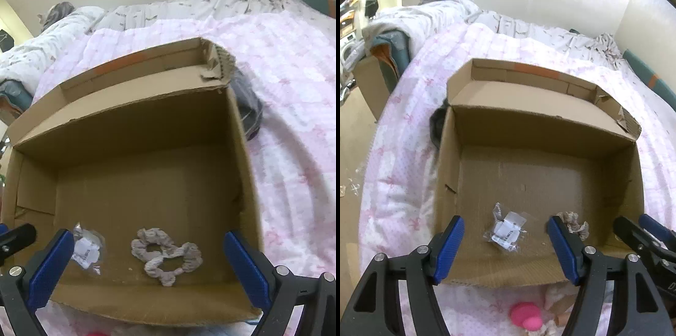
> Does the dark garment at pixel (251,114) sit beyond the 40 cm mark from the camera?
No
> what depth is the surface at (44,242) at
Along the camera's viewing axis, the surface at (44,242) is 22.6 cm out.
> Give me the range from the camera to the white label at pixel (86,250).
The camera's distance to the white label at pixel (86,250) comes out to 21.6 cm.
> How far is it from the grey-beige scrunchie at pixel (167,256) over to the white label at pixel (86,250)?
The direct distance between the grey-beige scrunchie at pixel (167,256) and the white label at pixel (86,250) works out to 11.1 cm.
